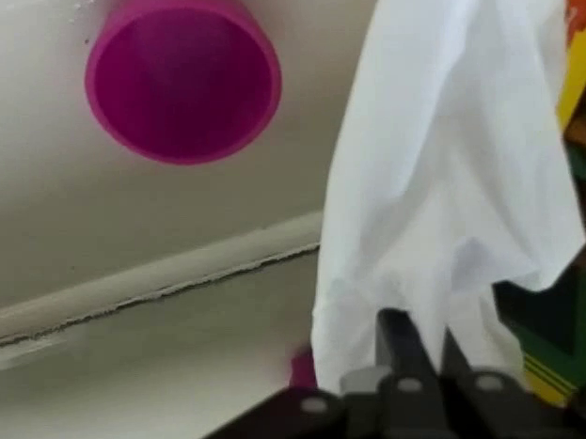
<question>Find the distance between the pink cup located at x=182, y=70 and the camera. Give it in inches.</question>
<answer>9.3 inches</answer>
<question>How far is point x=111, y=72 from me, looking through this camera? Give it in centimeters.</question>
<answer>21.6 centimeters</answer>
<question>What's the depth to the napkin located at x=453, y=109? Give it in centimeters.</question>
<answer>14.9 centimeters</answer>
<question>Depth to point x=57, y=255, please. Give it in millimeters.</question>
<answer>304 millimeters</answer>
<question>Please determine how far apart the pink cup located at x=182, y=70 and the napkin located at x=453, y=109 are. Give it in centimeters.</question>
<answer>11.7 centimeters</answer>
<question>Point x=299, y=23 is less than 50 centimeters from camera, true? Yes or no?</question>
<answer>yes</answer>
